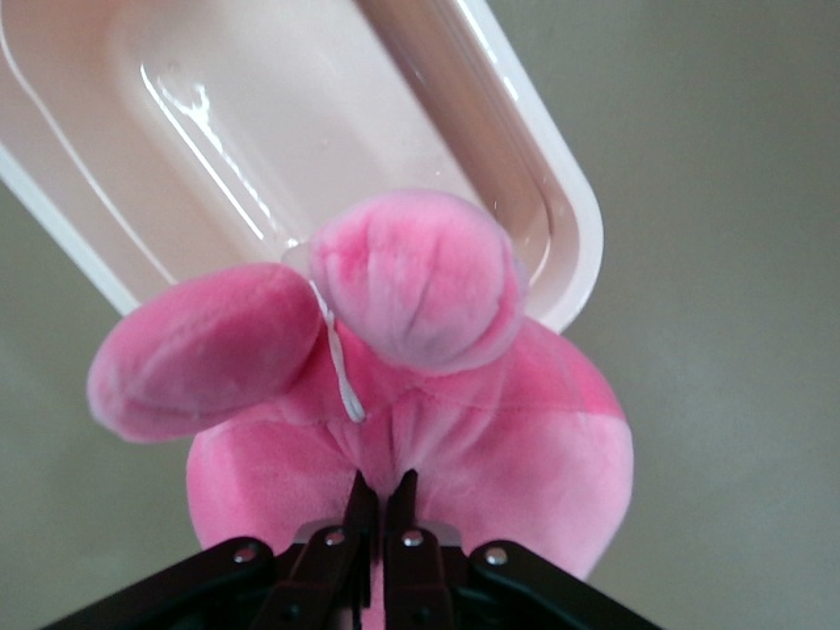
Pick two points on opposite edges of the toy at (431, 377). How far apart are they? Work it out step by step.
Physical size ≈ 16.0 cm
Edges: (100, 351), (611, 392)
Size in the image = √((611 − 100)² + (392 − 351)²) = 513 px
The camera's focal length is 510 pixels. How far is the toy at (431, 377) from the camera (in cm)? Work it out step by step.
Depth = focal length × physical size ÷ size in the image = 510 × 16.0 ÷ 513 = 15.9 cm
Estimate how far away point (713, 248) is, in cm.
39.3
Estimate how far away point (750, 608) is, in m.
0.501
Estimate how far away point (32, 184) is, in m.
0.247
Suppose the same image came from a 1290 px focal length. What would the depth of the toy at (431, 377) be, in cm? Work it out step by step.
Depth = focal length × physical size ÷ size in the image = 1290 × 16.0 ÷ 513 = 40.2 cm
